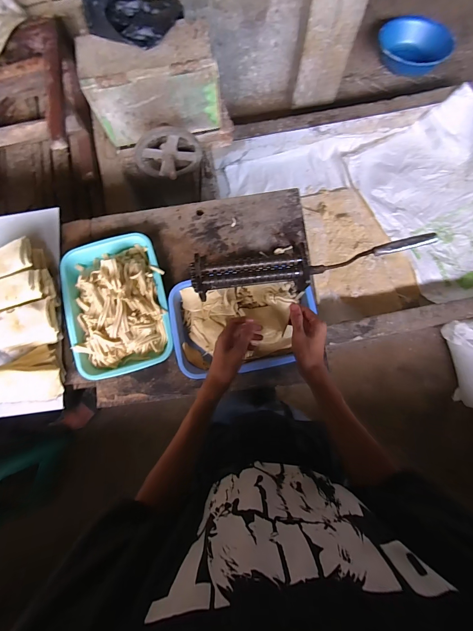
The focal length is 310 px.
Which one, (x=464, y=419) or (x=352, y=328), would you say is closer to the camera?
(x=352, y=328)

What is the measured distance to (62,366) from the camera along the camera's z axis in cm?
69.5

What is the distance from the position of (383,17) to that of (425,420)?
2405 millimetres

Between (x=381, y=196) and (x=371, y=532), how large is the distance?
1.677 metres

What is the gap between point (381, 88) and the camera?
1.800 meters

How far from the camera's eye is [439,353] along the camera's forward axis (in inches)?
58.65

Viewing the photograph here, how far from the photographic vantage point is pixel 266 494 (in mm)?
370

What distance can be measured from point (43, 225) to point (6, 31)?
872 mm

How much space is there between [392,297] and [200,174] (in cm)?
108.5

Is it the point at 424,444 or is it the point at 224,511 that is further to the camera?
the point at 424,444

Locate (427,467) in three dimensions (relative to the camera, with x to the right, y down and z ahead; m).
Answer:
(0.994, 0.790, 1.591)

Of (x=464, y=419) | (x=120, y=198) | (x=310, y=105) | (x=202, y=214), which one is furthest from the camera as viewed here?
(x=310, y=105)

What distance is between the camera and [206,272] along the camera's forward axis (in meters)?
0.475

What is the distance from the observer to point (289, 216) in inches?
29.58

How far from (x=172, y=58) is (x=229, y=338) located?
0.745 meters

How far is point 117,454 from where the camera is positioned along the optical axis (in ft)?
5.251

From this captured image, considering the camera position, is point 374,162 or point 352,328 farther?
point 374,162

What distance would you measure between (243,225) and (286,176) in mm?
1142

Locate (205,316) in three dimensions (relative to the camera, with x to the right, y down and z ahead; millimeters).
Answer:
(-69, 1, 679)

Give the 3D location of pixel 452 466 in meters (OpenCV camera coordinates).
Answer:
(1.117, 0.777, 1.573)

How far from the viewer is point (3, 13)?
116.3 cm

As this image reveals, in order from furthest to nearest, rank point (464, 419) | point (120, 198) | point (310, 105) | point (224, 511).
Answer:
point (310, 105), point (464, 419), point (120, 198), point (224, 511)

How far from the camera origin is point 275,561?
0.857 ft
